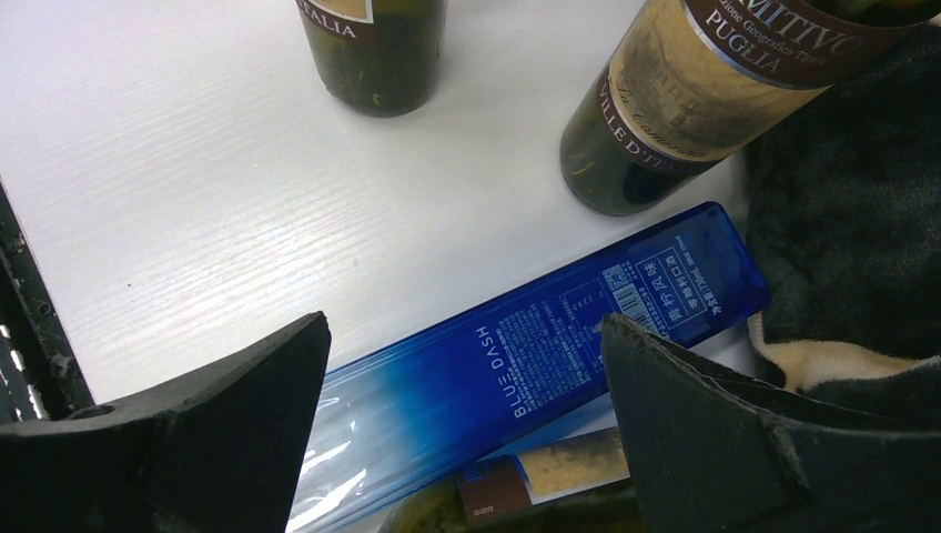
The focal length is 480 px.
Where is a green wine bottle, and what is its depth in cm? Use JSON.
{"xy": [374, 38], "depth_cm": 21.9}
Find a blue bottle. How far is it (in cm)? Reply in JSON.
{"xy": [439, 399], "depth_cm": 20.4}
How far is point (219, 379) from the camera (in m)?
0.092
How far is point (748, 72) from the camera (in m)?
0.154
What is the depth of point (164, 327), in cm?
25.2
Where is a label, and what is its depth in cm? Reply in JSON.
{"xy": [507, 483], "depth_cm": 19.8}
